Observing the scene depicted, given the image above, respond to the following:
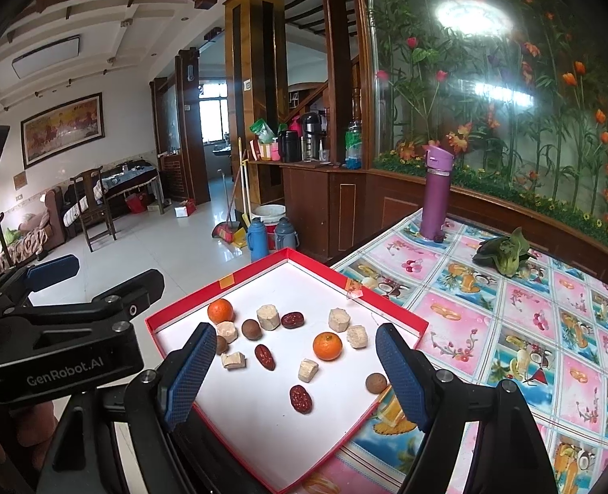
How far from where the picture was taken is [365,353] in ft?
0.870

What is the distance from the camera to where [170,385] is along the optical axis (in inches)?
2.58

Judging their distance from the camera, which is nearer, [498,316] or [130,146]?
[498,316]

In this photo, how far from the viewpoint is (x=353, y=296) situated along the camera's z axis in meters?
0.336

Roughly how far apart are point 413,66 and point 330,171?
872 millimetres

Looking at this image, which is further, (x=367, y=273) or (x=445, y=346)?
(x=367, y=273)

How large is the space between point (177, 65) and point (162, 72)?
0.981 meters

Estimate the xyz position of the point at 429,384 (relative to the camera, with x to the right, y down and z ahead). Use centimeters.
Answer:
(4.5, 4.8, 7.0)

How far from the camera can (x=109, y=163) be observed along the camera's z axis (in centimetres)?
335.0

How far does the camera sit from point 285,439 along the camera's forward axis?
0.568 feet

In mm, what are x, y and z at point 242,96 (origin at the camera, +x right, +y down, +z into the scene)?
(-534, -1349, 1856)

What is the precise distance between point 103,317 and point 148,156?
16.998 ft

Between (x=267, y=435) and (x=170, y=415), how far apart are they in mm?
167

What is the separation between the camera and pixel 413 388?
2.83 inches

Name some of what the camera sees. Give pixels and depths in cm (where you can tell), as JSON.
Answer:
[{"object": "purple bottle", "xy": [435, 192], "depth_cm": 50.6}, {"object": "red-rimmed tray", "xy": [403, 308]}]

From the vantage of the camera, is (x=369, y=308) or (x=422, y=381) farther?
(x=369, y=308)

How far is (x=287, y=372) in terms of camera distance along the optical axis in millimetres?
240

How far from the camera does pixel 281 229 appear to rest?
67.95 inches
